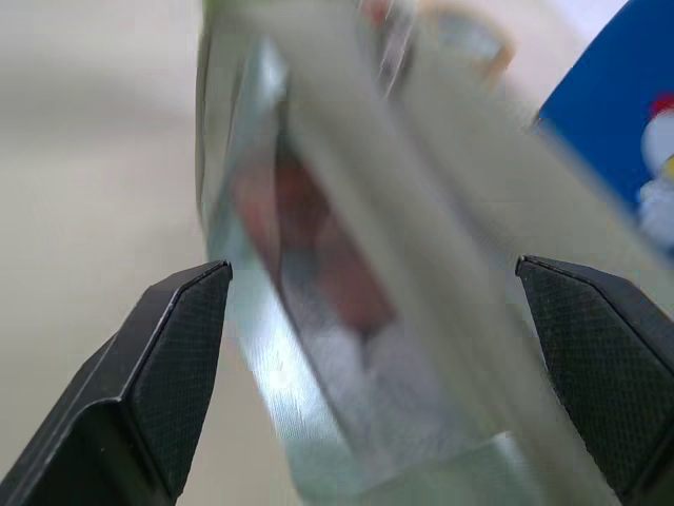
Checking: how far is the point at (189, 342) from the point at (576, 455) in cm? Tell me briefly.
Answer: ~8.8 cm
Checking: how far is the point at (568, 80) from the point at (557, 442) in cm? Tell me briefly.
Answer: ~32.0 cm
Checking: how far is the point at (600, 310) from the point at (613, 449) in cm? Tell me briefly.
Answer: ~2.3 cm
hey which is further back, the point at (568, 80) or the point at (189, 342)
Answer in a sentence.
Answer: I think the point at (568, 80).
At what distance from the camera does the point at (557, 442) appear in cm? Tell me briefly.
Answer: Maybe 8.5 cm.
